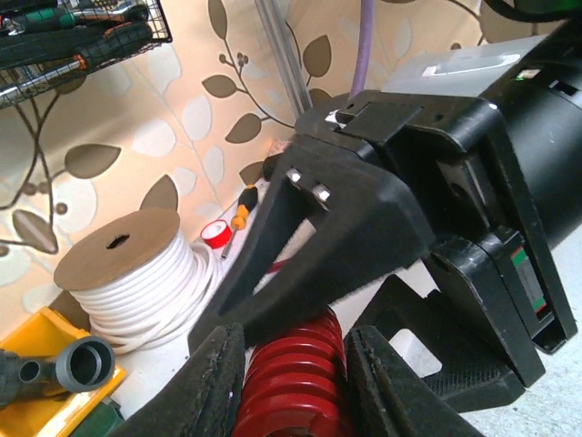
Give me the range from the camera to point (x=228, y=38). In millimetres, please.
675mm
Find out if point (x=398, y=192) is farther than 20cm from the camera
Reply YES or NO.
NO
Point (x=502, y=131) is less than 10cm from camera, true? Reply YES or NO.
YES
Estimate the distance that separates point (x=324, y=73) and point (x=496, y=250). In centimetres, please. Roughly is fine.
77cm
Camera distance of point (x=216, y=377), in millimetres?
71mm
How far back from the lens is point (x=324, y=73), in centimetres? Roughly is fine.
78cm
